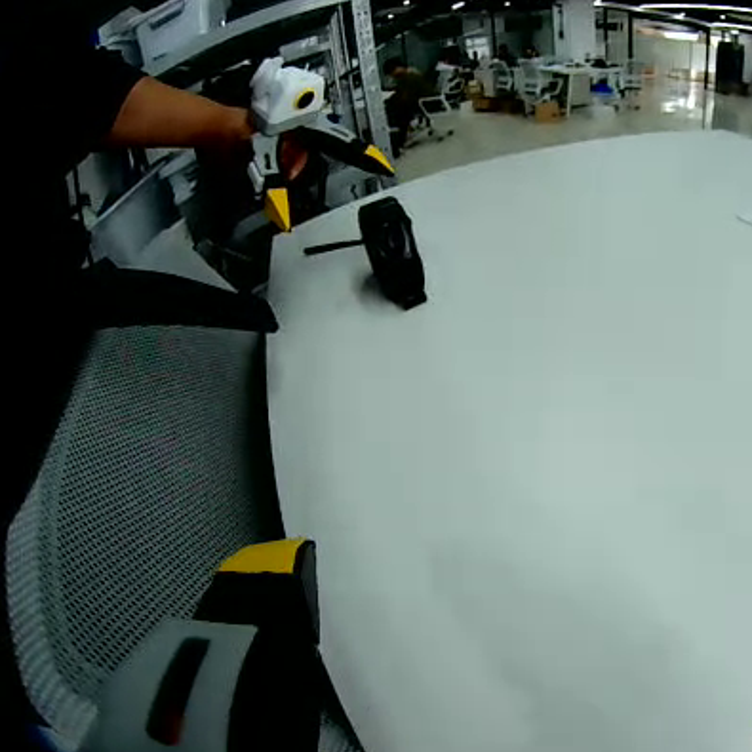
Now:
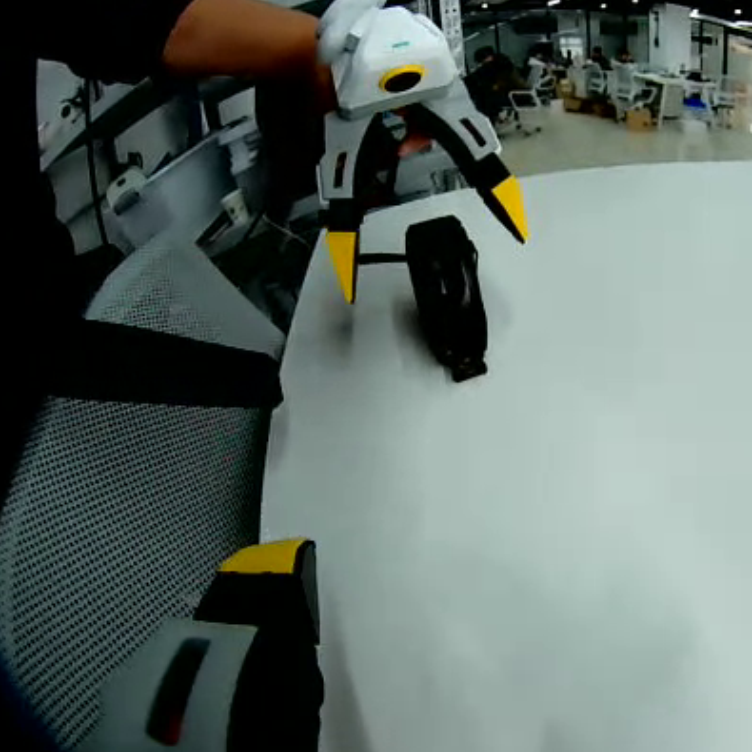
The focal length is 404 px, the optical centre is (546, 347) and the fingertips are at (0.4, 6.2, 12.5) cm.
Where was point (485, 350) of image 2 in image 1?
[424, 285]
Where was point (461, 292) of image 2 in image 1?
[403, 246]
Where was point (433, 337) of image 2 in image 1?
[384, 282]
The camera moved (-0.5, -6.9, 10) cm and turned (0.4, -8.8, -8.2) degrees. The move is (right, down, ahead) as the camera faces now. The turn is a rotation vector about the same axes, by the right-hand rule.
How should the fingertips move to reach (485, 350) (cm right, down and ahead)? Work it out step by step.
In image 1: (424, 285)
Lens distortion: small
Without the rotation = (424, 285) rotated by (-0.4, 8.8, 8.2) degrees = (499, 278)
Disparity in y = 278 - 350 = -72 px
Pixels from centre = 278 - 347 = -69 px
Depth = (focal length * move down - pixels from centre * move ahead) / disparity = (404 * (-6.9) - (-69) * 10) / (-72) = (-2787.6 - (-690)) / (-72) = -2097.6 / (-72) = 29.1 cm
Right of the camera = (x - centre x) * depth / focal length = (485 - 546) * 29.1 / 404 = -4.4 cm
Down from the camera = (y - centre y) * depth / focal length = (350 - 347) * 29.1 / 404 = 0.2 cm
Offset = (right, down, depth) - fingertips = (-4.4, 0.2, 29.1) - (0.4, 6.2, 12.5) = (-4.8, -6.0, 16.6) cm
Between the fingers? no
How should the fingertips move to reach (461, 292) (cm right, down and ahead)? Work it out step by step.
In image 1: (403, 246)
Lens distortion: too large to triangulate
Estimated depth ≈ 26.5 cm
Right of the camera ≈ -5.7 cm
Down from the camera ≈ -3.7 cm
Offset = (right, down, depth) - fingertips = (-5.7, -3.7, 26.5) - (0.4, 6.2, 12.5) = (-6.1, -9.9, 14.0) cm
Between the fingers? no
